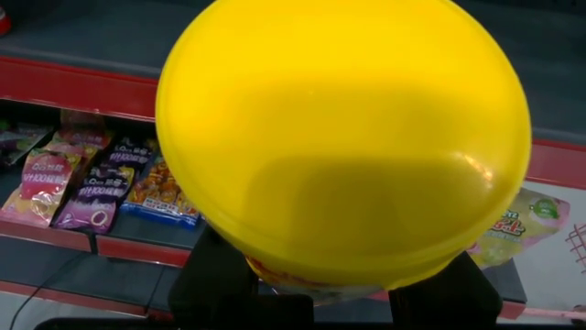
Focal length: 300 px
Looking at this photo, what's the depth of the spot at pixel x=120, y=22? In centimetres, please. 32.9 cm
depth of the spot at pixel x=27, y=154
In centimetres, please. 70.8 cm
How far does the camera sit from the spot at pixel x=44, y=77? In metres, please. 0.277 m
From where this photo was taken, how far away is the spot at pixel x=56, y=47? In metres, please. 0.289 m
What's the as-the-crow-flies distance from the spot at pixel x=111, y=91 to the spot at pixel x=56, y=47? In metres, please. 0.079 m
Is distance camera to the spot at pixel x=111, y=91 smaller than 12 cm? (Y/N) N
